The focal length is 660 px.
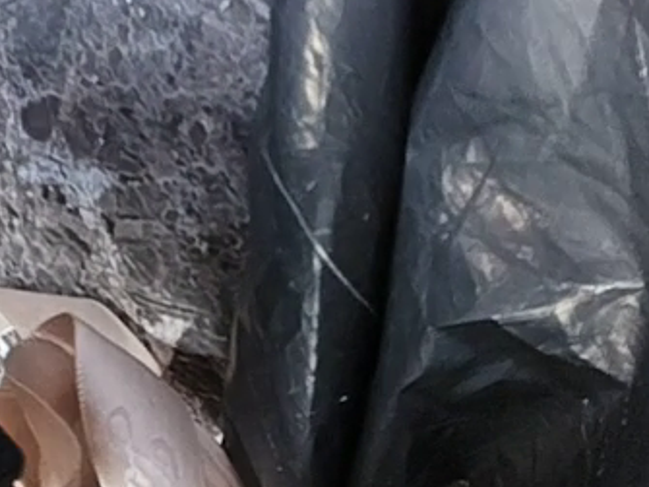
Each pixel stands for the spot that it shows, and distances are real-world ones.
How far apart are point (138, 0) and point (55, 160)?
0.186 ft

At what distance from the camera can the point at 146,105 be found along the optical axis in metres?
0.186

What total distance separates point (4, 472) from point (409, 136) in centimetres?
7.2

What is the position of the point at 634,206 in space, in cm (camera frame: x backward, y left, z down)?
(-7.6, -3.8, -0.4)

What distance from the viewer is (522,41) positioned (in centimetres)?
8.1

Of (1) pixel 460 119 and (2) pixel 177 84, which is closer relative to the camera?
(1) pixel 460 119

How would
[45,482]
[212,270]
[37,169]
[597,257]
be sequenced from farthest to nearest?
[37,169], [212,270], [45,482], [597,257]

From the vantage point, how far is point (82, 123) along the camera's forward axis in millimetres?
193

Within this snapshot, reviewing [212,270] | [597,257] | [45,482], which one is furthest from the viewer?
[212,270]

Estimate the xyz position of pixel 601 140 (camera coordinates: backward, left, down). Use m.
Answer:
(-0.078, -0.035, -0.013)

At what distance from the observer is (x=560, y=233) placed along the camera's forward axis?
8.1cm

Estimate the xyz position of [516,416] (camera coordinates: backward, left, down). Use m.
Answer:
(-0.090, -0.028, 0.024)

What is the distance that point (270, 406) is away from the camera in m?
0.111

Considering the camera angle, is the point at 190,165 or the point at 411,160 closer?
the point at 411,160

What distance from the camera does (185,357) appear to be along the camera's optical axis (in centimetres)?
17.9

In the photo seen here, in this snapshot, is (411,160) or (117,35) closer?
(411,160)

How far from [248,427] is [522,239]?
62 millimetres

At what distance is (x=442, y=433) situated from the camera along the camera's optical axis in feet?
0.317

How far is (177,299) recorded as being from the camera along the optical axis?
180mm

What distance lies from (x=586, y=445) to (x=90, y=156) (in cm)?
16.2

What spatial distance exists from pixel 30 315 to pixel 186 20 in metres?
0.103

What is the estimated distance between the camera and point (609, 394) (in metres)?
0.078

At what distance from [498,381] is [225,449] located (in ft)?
0.201
